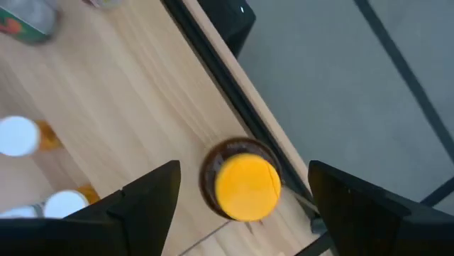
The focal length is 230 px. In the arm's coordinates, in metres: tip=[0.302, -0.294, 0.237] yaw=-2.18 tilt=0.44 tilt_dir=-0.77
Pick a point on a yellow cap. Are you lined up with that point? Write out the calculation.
Yellow cap: at (248, 181)
Spot straight below the gripper: (234, 161)
Error right in the image ≈ 0.010 m
Error up in the image ≈ -0.015 m
Image right, in the arm's axes = (cos(yaw), sin(yaw)) = (cos(-2.18), sin(-2.18)) = (-0.572, -0.820)
Image up, in the arm's axes = (-sin(yaw), cos(yaw)) = (0.820, -0.572)
Move = error right × image right + error up × image up = 0.010 × (-0.572, -0.820) + (-0.015) × (0.820, -0.572) = (-0.018, 0.000) m
Target = tip + move = (0.302, -0.294) + (-0.018, 0.000) = (0.284, -0.294) m
Distance to move = √((-0.018)² + 0.000²) = 0.018 m
Lined up (within 0.02 m)? 0.018 < 0.02, so yes
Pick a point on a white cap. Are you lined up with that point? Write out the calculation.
White cap: at (19, 130)
Spot straight below the gripper: (234, 161)
Error right in the image ≈ -0.234 m
Error up in the image ≈ 0.027 m
Image right, in the arm's axes = (cos(yaw), sin(yaw)) = (cos(-2.18), sin(-2.18)) = (-0.572, -0.820)
Image up, in the arm's axes = (-sin(yaw), cos(yaw)) = (0.820, -0.572)
Move = error right × image right + error up × image up = -0.234 × (-0.572, -0.820) + 0.027 × (0.820, -0.572) = (0.156, 0.176) m
Target = tip + move = (0.302, -0.294) + (0.156, 0.176) = (0.458, -0.118) m
Distance to move = √(0.156² + 0.176²) = 0.235 m
Lined up (within 0.02 m)? 0.235 ≥ 0.02, so no
